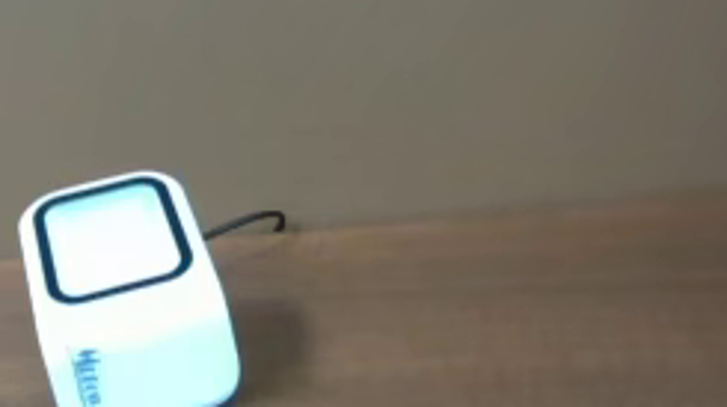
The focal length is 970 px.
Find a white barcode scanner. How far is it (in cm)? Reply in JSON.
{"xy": [123, 274], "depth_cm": 46.6}
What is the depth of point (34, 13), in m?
0.61
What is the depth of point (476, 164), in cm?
61.0
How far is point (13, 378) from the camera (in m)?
0.53
